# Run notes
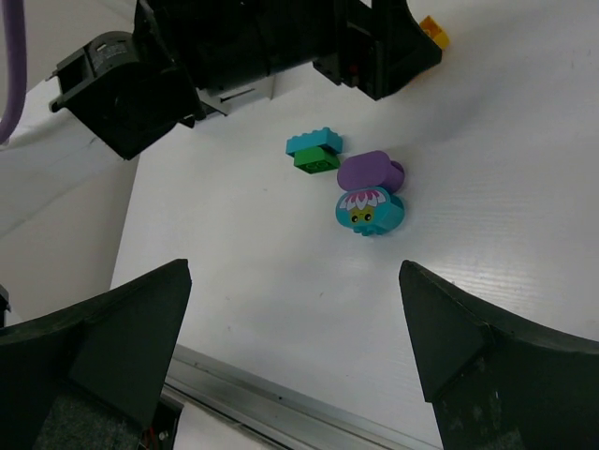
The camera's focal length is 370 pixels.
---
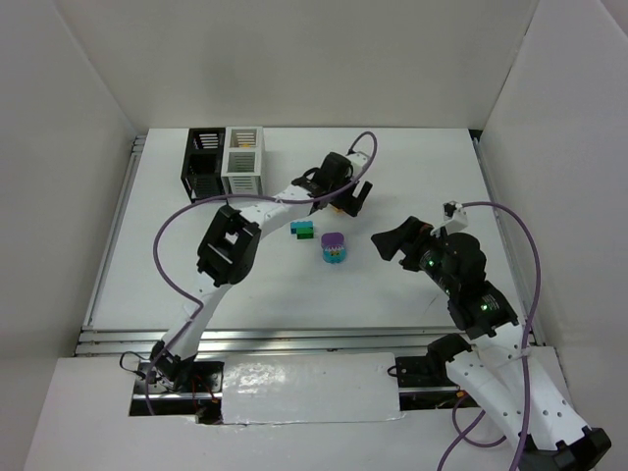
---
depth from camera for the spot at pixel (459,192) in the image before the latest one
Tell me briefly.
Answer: Somewhere near 33.7 cm.
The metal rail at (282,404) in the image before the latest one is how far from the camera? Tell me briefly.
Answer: About 42.2 cm.
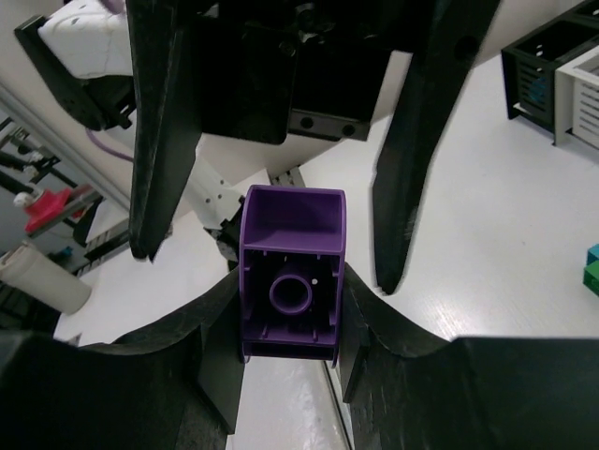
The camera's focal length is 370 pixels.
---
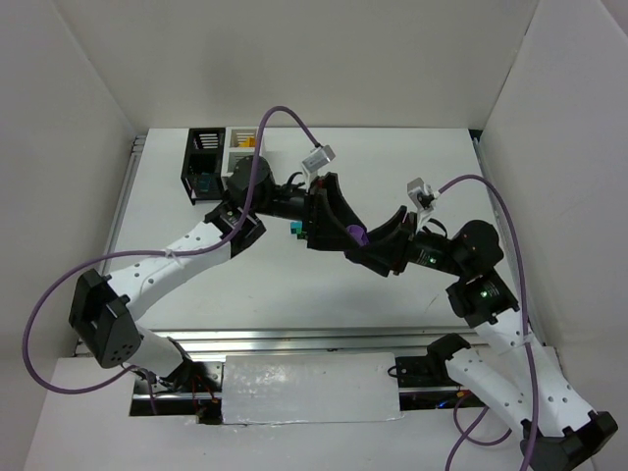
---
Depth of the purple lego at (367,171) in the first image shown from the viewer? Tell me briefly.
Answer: Estimated at 37.0 cm.
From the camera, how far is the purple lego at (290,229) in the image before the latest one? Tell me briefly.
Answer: 12.4 cm.
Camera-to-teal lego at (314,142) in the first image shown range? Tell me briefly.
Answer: Looks like 42.8 cm.
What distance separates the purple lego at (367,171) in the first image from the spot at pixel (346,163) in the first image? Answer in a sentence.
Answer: I get 2.8 cm.
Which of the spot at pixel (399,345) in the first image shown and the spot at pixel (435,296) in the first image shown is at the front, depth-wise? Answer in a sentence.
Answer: The spot at pixel (435,296) in the first image shown is closer.
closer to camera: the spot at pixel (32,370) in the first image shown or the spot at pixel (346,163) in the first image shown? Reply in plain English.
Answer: Closer: the spot at pixel (32,370) in the first image shown
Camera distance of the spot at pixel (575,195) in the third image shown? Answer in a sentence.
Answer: That's 48.2 cm.
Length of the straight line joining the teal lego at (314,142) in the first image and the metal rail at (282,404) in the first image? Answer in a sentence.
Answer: It comes to 30.5 cm.
